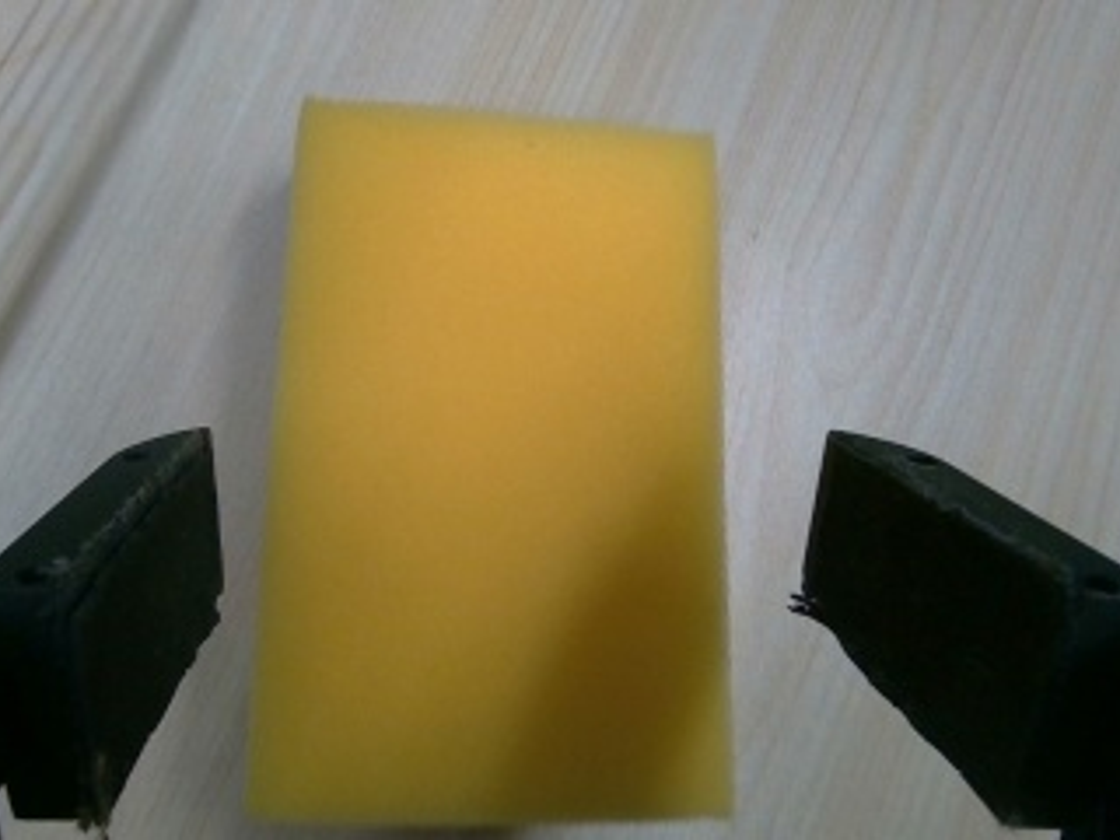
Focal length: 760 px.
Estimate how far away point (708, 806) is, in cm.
10.8
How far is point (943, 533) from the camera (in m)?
0.07
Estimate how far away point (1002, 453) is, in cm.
15.4
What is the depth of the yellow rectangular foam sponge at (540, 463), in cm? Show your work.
Real size ~ 6.7 cm
Edge pixels: (274, 463), (719, 463)
Apparent size = 719 - 274 = 445 px
Depth = focal length * real size / apparent size = 760 * 6.7 / 445 = 11.4 cm
